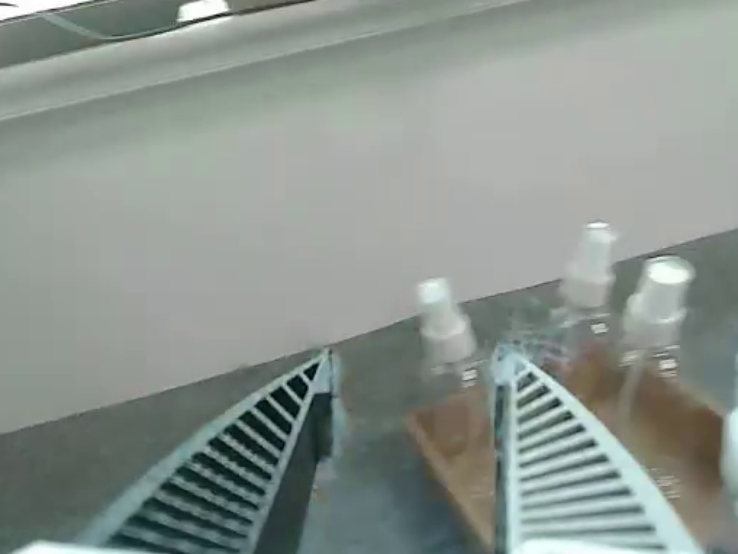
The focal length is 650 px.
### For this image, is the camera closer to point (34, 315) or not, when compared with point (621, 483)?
No.

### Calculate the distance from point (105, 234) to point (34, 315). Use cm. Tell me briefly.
roughly 8 centimetres

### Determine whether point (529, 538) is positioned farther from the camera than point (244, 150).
No.

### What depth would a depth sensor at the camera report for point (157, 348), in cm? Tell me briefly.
Looks like 52 centimetres.

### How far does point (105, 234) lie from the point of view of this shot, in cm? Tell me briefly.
Roughly 47 centimetres.

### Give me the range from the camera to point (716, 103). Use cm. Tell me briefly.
Looks like 54 centimetres.

